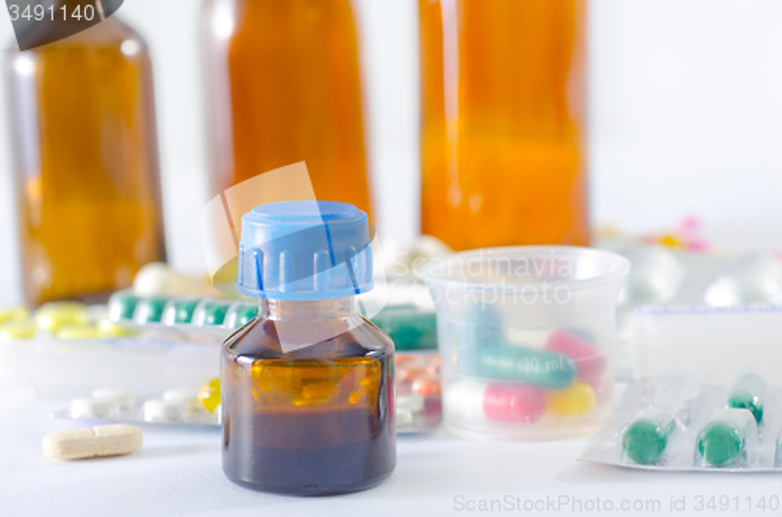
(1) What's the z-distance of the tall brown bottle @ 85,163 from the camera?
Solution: 42.2 centimeters
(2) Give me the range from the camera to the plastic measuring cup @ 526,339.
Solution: 30.9 centimeters
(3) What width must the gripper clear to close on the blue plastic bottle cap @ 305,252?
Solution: 2.4 centimeters
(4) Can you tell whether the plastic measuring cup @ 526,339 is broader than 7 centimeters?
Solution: no
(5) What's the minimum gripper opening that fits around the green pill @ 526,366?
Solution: 0.7 centimeters
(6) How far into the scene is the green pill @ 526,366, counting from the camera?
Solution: 30.5 centimeters
